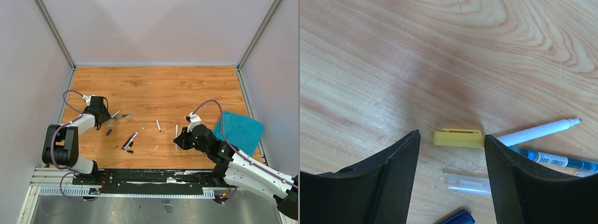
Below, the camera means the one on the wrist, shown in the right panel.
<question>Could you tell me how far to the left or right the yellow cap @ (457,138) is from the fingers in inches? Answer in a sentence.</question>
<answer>Seen from the wrist camera, the yellow cap @ (457,138) is offset from the fingertips by 0.2 in right.</answer>
